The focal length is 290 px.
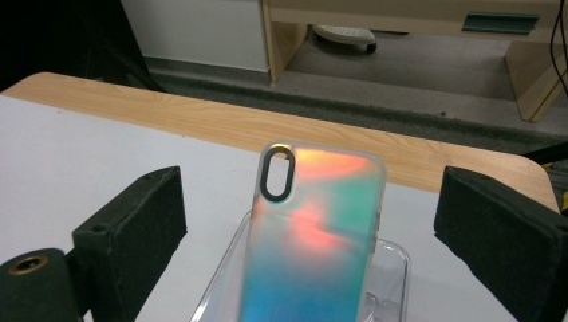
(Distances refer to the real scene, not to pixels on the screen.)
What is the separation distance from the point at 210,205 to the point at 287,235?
0.438ft

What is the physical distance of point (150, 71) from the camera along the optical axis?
1.716 meters

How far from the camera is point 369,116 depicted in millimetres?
1317

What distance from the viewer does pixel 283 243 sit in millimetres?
168

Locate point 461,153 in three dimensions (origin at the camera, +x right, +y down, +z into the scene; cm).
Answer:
(20.2, -0.8, 32.8)

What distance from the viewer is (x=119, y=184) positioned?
0.308 m

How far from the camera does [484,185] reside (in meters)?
0.080

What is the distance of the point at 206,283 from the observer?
0.751 ft

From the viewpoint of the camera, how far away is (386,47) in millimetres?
1717

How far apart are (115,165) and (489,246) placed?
350 millimetres

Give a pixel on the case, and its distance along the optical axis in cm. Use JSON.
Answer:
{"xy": [315, 235], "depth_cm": 16.3}

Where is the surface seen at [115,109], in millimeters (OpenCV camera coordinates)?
(-254, -77, 439)

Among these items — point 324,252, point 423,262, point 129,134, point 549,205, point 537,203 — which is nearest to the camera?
point 537,203

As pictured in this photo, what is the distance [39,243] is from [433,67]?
1.735 metres

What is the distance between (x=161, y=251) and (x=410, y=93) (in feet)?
4.970

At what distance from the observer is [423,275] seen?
221 millimetres

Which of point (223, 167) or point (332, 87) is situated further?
point (332, 87)

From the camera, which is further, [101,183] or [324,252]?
[101,183]
